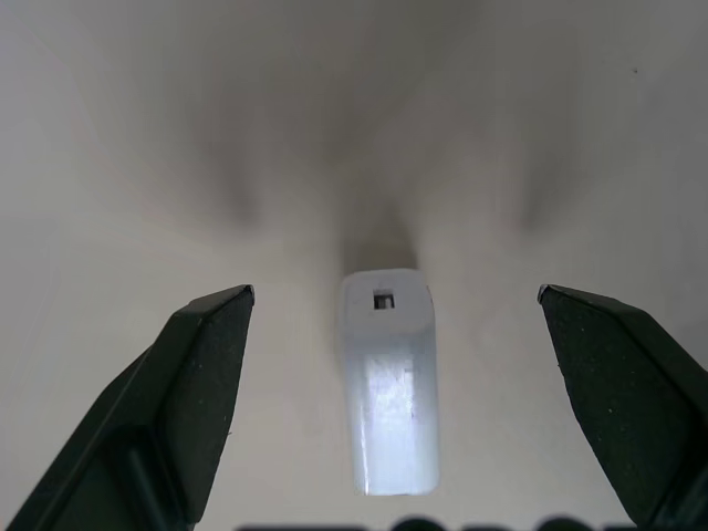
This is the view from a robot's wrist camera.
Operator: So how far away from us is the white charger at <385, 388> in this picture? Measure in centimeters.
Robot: 10.2 cm
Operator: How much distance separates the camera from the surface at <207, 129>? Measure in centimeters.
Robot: 11.4 cm
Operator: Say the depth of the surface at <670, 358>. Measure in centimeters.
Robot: 6.6 cm
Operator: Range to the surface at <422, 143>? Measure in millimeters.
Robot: 114 mm
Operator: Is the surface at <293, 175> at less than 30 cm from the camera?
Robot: yes
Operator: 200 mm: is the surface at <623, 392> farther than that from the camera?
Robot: no
